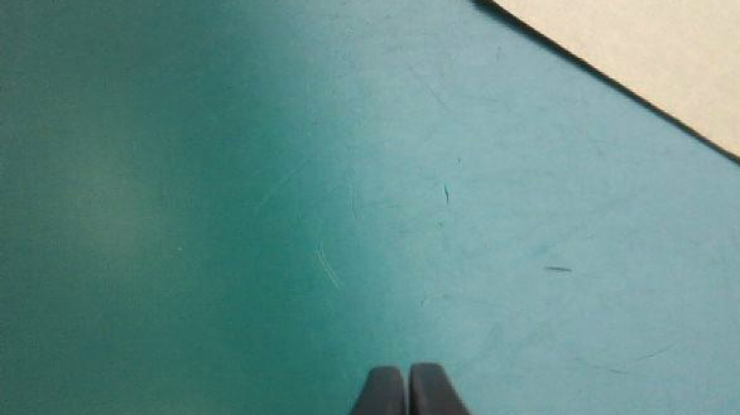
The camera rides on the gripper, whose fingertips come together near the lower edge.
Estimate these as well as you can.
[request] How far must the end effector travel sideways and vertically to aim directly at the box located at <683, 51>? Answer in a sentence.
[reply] To center the box located at <683, 51> on the tool axis, the gripper moves 4.6 inches to the right and 2.2 inches up.
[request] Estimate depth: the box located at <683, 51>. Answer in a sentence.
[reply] The camera's distance to the box located at <683, 51> comes out to 10.3 inches.
